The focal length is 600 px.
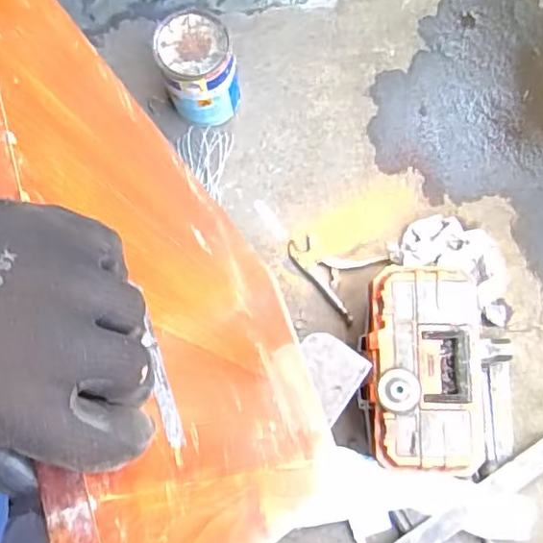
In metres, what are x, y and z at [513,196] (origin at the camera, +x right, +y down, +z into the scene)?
(0.562, -0.173, 1.385)

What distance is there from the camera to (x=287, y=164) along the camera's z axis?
1440mm

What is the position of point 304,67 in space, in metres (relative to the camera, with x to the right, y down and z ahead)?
(0.082, -0.505, 1.506)

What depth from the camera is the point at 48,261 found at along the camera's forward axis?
220mm

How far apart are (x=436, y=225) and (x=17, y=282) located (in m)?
1.228

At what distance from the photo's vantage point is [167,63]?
50.35 inches

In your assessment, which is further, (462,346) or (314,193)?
(314,193)

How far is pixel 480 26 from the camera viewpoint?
1.519 meters

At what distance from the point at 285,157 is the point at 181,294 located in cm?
104.4

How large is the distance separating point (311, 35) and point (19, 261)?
145.7 centimetres

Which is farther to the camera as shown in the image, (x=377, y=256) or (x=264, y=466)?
(x=377, y=256)

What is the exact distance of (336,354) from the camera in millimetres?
1056

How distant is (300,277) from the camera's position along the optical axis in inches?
53.18

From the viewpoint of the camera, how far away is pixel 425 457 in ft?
3.463

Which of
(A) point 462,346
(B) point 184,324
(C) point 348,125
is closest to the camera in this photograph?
(B) point 184,324

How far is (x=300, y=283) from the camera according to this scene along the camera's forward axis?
4.427 feet

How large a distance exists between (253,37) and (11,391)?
1.465 m

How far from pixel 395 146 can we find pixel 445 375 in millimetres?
598

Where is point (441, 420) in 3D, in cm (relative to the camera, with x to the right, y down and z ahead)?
(30.7, 26.9, 106.5)

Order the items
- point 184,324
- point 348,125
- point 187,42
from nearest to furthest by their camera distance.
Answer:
point 184,324, point 187,42, point 348,125

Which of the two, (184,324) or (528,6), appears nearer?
(184,324)

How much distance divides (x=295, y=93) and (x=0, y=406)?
1.390 meters

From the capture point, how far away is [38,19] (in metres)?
0.374
